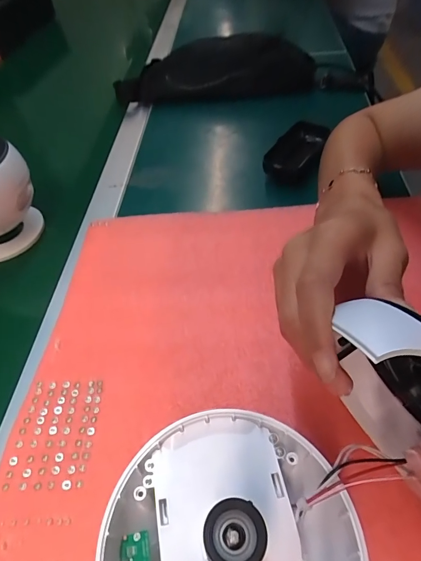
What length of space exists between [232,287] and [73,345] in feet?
0.50

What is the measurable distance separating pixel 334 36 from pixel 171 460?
1114 millimetres

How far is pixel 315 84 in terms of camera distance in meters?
0.56

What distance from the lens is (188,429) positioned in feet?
0.66

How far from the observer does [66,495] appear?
24.8 centimetres

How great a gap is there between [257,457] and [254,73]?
0.56 meters

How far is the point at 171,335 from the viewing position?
31.4 cm

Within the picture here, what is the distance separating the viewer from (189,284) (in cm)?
34.5

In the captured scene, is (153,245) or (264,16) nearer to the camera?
(153,245)

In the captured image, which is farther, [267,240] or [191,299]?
[267,240]

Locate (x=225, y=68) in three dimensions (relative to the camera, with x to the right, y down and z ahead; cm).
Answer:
(2.3, -33.0, 56.4)

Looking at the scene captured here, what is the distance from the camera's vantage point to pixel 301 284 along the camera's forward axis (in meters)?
0.17

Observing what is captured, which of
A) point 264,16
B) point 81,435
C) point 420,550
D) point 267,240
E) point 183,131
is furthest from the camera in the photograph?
point 264,16

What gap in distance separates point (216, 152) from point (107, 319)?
0.975ft

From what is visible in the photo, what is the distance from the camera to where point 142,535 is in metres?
0.18

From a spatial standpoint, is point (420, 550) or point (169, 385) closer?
point (420, 550)

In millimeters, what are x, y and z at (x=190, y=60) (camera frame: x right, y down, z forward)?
(-33, -357, 589)

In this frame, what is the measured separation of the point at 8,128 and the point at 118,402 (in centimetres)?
117.3

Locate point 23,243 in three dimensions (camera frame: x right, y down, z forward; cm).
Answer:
(-22.5, -4.5, 43.4)

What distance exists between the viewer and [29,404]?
28.9 centimetres

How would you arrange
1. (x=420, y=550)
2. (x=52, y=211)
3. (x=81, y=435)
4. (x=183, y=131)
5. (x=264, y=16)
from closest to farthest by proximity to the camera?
(x=420, y=550), (x=81, y=435), (x=183, y=131), (x=264, y=16), (x=52, y=211)

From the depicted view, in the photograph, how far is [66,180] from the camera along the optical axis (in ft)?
4.87

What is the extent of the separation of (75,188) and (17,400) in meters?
1.39
